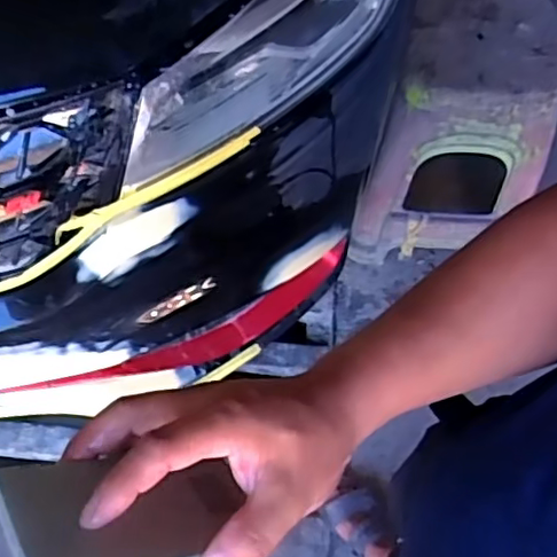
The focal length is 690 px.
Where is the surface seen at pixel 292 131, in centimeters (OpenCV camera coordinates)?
(1.6, -16.6, 78.4)

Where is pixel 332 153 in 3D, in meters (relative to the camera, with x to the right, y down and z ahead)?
(0.064, -0.149, 0.830)

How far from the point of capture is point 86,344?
88.4cm

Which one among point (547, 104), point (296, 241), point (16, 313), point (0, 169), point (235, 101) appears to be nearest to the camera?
point (0, 169)

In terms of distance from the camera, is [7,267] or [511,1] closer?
[7,267]

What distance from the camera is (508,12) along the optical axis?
1.310 meters

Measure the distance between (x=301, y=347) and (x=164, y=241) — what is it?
2.702 ft

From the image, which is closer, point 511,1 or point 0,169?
point 0,169

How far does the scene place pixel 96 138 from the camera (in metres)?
0.672

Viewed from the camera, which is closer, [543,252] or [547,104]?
[543,252]

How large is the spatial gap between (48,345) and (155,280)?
168 millimetres

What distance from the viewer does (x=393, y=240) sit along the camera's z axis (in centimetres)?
155.7

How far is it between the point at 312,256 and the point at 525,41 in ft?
2.116

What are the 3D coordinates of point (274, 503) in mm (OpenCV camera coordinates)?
(-2, 105, 318)

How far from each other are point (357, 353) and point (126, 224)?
43.3 centimetres

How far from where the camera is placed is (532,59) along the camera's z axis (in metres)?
1.254

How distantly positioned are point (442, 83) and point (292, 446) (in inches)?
40.16

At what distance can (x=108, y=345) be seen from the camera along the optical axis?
2.928 ft

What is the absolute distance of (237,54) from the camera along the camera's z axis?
69.2 centimetres

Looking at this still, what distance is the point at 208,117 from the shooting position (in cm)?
70.8

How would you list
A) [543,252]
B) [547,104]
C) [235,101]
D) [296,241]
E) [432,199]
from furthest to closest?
1. [432,199]
2. [547,104]
3. [296,241]
4. [235,101]
5. [543,252]

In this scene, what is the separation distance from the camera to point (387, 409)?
366 mm

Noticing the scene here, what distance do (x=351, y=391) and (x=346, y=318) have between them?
4.070 ft
